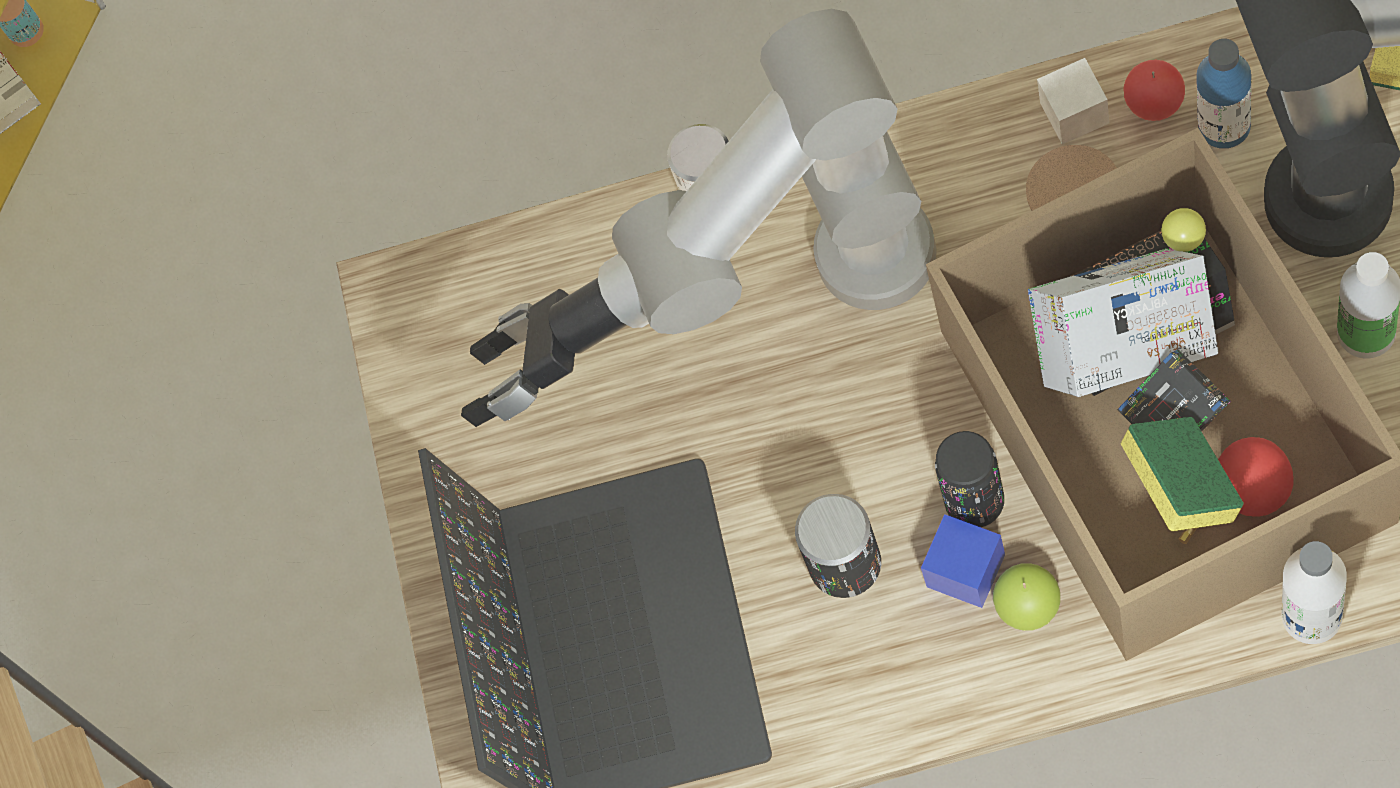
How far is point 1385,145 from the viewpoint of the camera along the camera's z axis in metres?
2.909

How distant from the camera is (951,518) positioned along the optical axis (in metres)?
2.997

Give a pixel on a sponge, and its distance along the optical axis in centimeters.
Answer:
[1181,473], 285.8 centimeters

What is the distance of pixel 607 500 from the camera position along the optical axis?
10.224 ft

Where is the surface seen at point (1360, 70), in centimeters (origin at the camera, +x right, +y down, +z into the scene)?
(62.2, -30.4, 286.5)

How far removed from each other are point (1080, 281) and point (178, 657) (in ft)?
5.474

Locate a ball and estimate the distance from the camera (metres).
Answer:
[1183,230], 2.964 metres

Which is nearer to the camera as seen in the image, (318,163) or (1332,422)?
(1332,422)

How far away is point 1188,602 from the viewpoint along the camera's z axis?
2.902 metres

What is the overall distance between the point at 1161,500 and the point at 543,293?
2.423 ft

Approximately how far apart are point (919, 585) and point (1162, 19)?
1464mm

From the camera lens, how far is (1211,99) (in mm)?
3070

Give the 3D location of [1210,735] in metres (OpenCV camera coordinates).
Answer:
(0.647, 0.433, 3.857)

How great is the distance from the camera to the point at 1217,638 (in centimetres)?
297.0

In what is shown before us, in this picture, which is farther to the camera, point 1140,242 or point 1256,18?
point 1140,242

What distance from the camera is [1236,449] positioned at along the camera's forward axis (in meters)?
2.956

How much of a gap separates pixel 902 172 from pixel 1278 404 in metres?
0.448

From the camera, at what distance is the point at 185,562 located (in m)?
4.180

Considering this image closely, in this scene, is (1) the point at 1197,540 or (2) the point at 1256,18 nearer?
(2) the point at 1256,18
